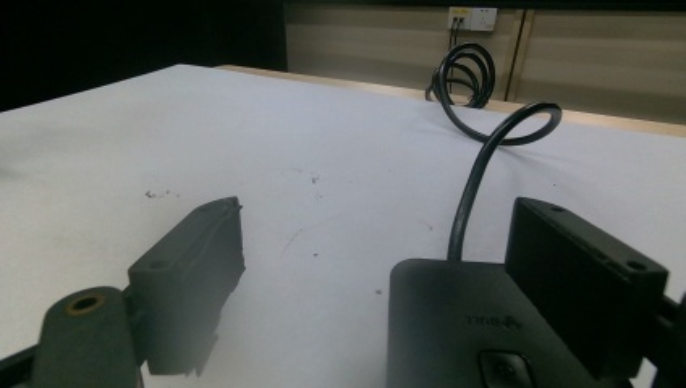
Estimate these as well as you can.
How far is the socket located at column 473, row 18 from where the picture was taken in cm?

131.6 cm.

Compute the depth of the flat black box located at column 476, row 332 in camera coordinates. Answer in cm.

9.7 cm.

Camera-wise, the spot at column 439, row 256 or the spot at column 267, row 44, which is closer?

The spot at column 439, row 256.

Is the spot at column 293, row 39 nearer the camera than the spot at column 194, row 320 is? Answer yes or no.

No.

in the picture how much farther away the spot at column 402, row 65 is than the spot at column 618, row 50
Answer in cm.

38.3 cm.

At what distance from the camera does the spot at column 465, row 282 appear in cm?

11.3 cm.

